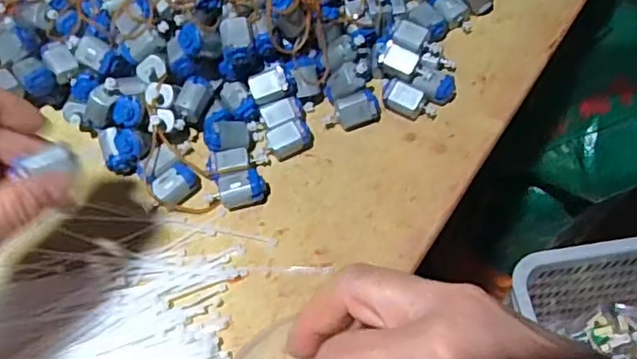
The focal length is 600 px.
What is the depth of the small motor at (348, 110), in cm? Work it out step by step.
Edge pixels: (323, 123), (378, 102)
True size ≈ 3.8 cm
Size in the image = √((378 - 323)² + (123 - 102)²) = 59 px
Depth = focal length · true size / size in the image = 600 · 3.8 / 59 = 38.6 cm
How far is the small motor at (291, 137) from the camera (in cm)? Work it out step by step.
Edge pixels: (267, 148), (310, 129)
True size ≈ 3.0 cm
Size in the image = √((310 - 267)² + (148 - 129)²) = 47 px
Depth = focal length · true size / size in the image = 600 · 3.0 / 47 = 38.3 cm
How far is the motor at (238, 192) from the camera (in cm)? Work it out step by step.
Edge pixels: (214, 197), (267, 183)
True size ≈ 3.4 cm
Size in the image = √((267 - 214)² + (197 - 183)²) = 55 px
Depth = focal length · true size / size in the image = 600 · 3.4 / 55 = 37.1 cm
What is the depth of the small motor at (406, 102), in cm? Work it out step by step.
Edge pixels: (382, 88), (436, 114)
True size ≈ 4.0 cm
Size in the image = √((436 - 382)² + (114 - 88)²) = 60 px
Depth = focal length · true size / size in the image = 600 · 4.0 / 60 = 40.0 cm
